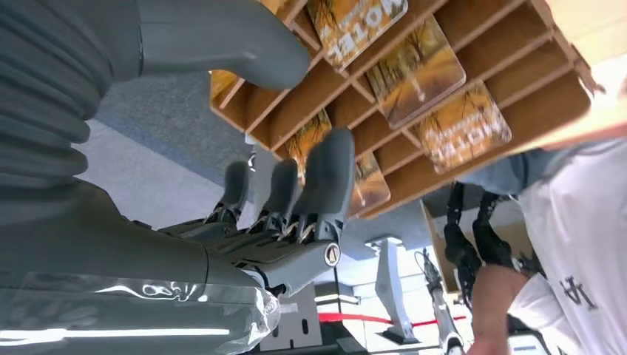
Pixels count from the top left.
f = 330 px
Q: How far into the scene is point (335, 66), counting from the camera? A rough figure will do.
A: 8 inches.
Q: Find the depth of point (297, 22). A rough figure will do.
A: The depth is 8 inches.
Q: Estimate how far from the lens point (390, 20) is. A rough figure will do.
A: About 7 inches from the camera.
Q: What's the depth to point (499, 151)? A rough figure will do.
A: It's 9 inches away.
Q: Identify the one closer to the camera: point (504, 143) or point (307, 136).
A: The nearer one is point (504, 143).
